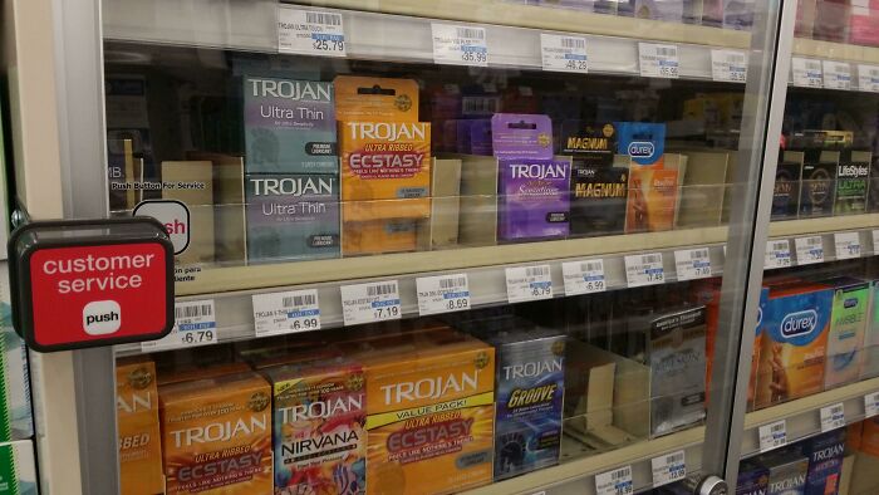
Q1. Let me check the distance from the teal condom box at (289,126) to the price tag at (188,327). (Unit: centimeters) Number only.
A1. 18

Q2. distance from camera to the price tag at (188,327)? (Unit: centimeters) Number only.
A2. 79

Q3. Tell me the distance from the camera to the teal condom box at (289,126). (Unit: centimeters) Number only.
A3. 86

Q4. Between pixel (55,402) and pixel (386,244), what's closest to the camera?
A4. pixel (55,402)

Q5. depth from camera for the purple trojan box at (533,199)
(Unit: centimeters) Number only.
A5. 98

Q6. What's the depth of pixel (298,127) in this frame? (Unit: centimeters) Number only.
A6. 86

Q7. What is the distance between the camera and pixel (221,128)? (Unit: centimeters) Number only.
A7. 89

